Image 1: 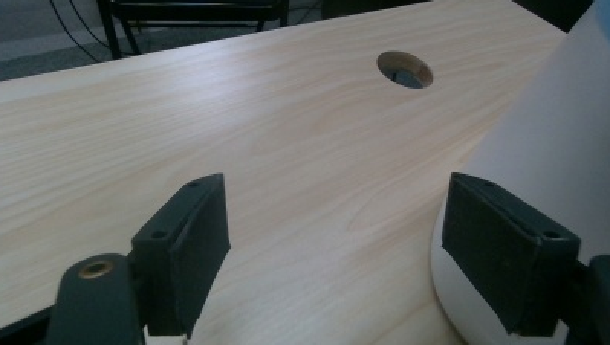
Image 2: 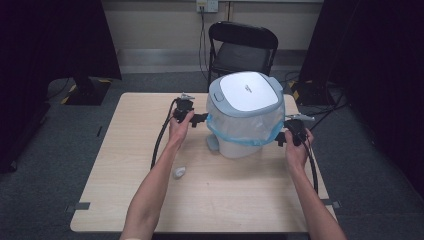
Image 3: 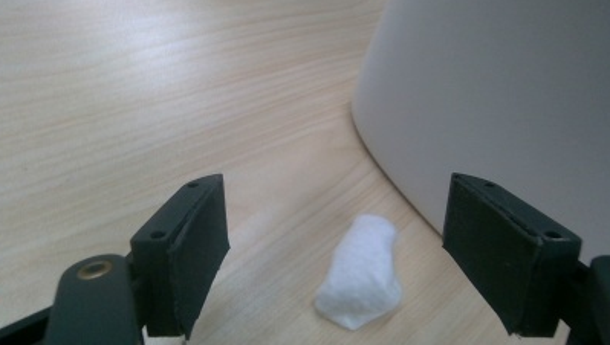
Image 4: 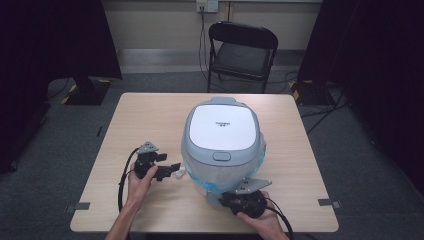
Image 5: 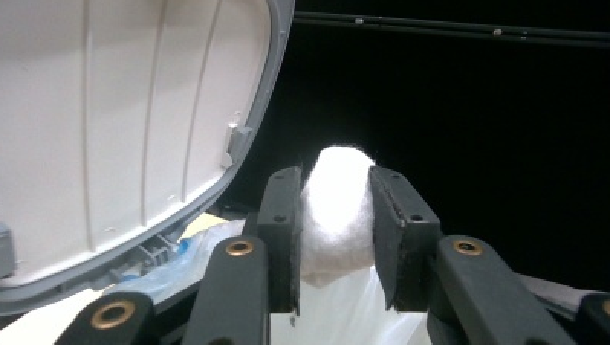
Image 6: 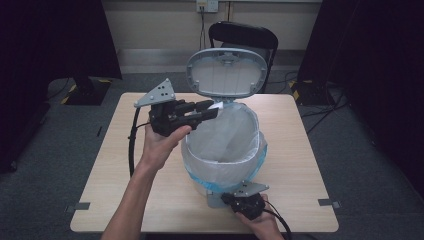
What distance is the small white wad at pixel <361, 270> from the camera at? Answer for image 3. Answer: 12.8 cm
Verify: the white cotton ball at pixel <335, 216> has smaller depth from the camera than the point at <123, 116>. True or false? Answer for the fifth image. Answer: true
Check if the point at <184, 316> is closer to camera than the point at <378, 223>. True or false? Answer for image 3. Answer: true
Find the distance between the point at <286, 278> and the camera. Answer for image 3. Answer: 14.2 cm
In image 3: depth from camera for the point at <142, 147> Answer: 16.2 cm
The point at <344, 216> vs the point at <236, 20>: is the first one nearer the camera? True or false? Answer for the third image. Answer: true
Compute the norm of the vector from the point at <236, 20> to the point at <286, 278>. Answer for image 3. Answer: 19.5 cm
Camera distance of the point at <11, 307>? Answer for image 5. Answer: 14.4 cm
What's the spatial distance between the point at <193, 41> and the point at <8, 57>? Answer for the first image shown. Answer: 57.3 cm
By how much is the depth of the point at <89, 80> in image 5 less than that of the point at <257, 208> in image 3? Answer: 3.1 cm
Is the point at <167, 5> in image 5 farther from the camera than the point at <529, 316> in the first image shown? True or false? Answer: true
